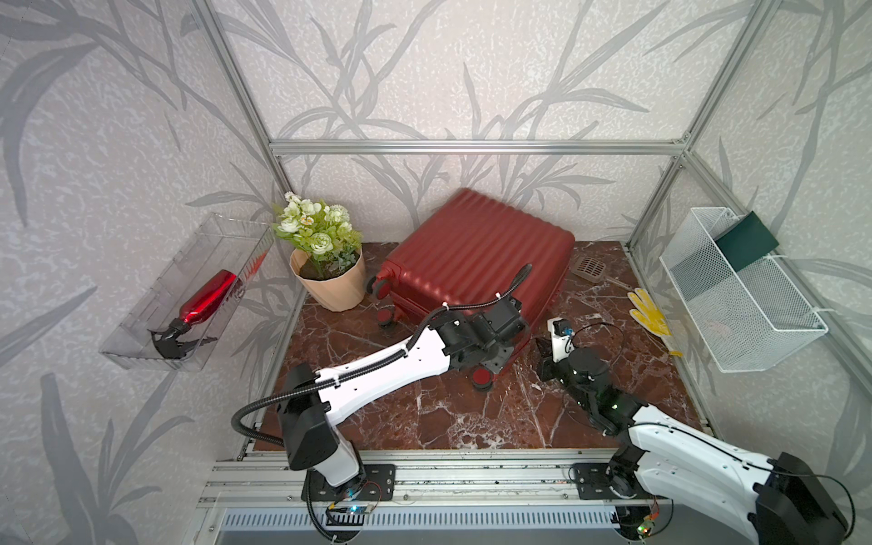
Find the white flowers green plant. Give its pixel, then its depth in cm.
(333, 243), 87.1 cm
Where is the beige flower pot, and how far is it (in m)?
(335, 282), 0.912 m
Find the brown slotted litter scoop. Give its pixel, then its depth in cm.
(591, 269), 112.8 cm
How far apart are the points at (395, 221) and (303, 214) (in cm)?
40.3
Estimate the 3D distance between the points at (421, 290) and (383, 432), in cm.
36.2
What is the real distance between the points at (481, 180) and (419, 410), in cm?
71.0
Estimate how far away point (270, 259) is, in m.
1.013
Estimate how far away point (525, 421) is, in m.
0.841
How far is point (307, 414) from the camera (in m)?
0.405
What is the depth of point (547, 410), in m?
0.859
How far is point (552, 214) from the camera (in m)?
1.193
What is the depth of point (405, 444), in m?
0.806
